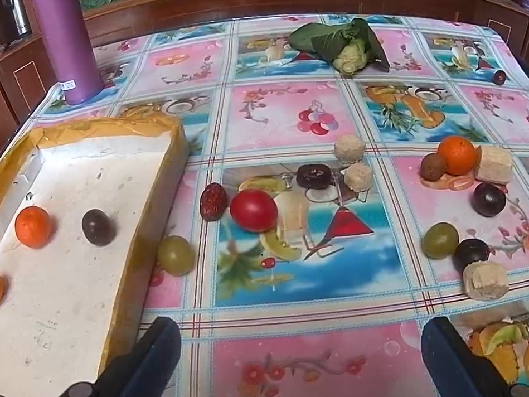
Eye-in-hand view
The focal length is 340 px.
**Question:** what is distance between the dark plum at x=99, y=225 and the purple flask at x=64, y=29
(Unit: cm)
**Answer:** 31.1 cm.

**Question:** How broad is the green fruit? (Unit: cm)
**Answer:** 2.7 cm.

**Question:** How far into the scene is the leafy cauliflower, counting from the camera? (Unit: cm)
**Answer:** 36.9 cm.

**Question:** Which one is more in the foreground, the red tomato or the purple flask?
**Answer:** The red tomato.

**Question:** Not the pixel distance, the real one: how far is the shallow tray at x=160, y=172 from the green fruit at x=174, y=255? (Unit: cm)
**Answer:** 6.0 cm.

